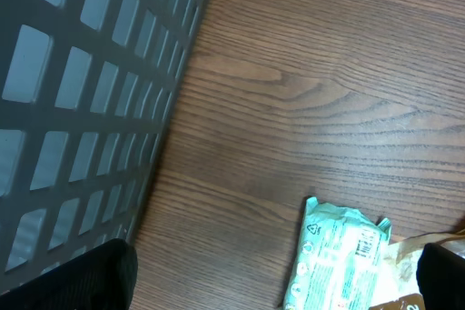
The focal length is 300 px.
With respect to the teal packet, the fingertips show up on the left side of the frame.
In this photo, the way the grey basket at (x=86, y=47) must go, left or right, to reach the teal packet is right.
Sliding the grey basket at (x=86, y=47) over to the teal packet would move it in the image in this vertical direction: down.
the grey basket at (x=86, y=47) is the destination; in depth from the camera, the teal packet goes closer
